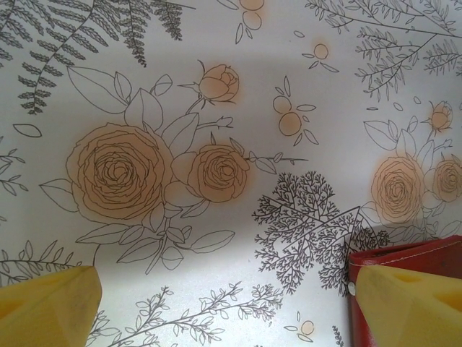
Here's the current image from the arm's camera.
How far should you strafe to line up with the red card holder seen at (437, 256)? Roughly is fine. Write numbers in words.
Ten centimetres right.
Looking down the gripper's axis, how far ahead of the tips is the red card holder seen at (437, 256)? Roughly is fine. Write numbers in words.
Four centimetres.
